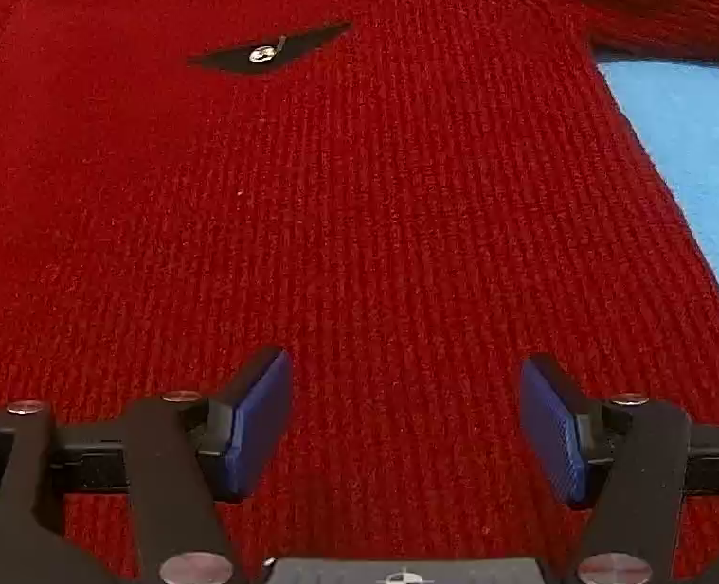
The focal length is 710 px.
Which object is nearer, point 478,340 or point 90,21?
point 478,340

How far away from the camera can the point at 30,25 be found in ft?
1.292

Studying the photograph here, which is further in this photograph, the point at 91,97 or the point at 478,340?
the point at 91,97

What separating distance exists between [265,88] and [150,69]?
73mm

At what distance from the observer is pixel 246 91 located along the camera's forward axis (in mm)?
324

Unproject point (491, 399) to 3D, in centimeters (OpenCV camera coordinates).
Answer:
(3.9, 3.3, 21.2)

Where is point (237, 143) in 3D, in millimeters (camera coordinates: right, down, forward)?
(-54, -64, 303)

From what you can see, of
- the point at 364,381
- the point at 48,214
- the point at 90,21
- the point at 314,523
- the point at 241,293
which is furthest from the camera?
the point at 90,21

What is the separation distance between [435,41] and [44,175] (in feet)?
0.640

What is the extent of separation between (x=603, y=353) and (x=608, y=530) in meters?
0.155

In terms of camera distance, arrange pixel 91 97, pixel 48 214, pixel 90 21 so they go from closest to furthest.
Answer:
pixel 48 214, pixel 91 97, pixel 90 21

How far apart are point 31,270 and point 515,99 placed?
21.6 centimetres

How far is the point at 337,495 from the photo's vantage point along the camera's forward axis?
0.201 metres

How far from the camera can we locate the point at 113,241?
0.278 m

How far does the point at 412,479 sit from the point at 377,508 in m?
0.013

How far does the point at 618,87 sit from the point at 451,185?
0.108m

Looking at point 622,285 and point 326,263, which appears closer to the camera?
point 622,285

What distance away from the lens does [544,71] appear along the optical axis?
294 mm

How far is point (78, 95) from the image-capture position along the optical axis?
342mm

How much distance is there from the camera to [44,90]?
0.351m

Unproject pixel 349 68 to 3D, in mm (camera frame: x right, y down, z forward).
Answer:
(-5, -103, 319)

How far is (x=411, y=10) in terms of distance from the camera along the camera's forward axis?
331 mm

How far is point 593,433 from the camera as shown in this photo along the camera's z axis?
95mm
